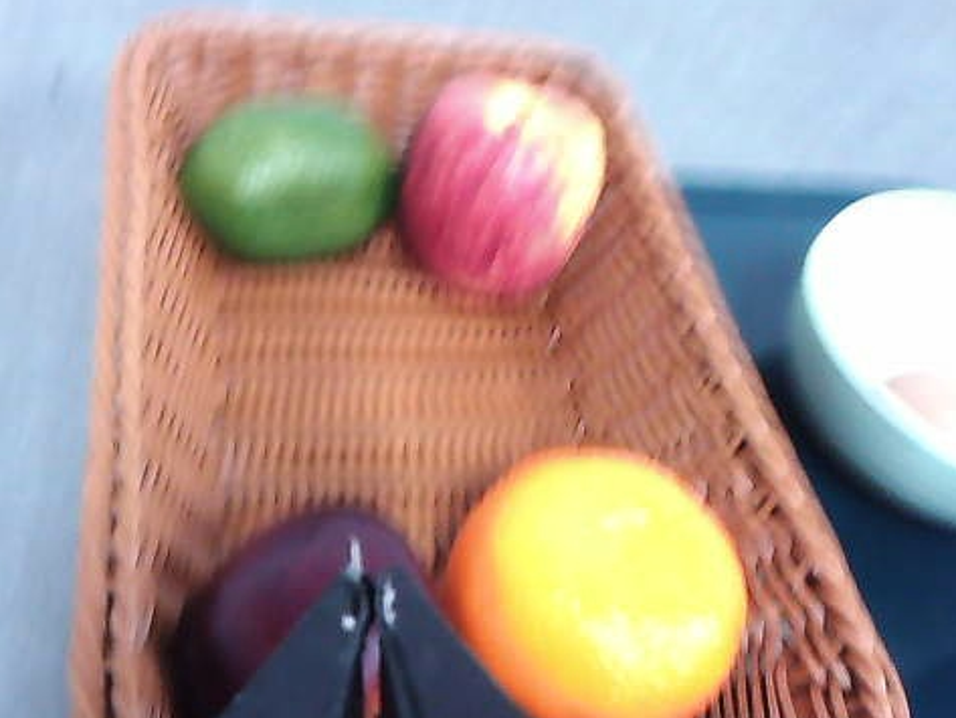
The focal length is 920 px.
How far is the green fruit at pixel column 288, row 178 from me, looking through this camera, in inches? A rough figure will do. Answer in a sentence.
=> Relative to the camera, the green fruit at pixel column 288, row 178 sits at a depth of 12 in.
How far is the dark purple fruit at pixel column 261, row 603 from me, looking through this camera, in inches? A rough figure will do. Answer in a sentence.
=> Relative to the camera, the dark purple fruit at pixel column 261, row 603 sits at a depth of 8 in.
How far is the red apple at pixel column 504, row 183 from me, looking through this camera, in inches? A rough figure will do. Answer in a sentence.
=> Relative to the camera, the red apple at pixel column 504, row 183 sits at a depth of 12 in.
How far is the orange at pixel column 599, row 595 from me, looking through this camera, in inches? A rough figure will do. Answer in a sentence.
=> Relative to the camera, the orange at pixel column 599, row 595 sits at a depth of 9 in.
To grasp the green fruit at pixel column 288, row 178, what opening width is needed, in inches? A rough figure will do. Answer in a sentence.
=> The green fruit at pixel column 288, row 178 measures 3 in across.
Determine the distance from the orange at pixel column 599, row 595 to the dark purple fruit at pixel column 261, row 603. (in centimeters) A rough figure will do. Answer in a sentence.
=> The direct distance between the orange at pixel column 599, row 595 and the dark purple fruit at pixel column 261, row 603 works out to 8 cm.
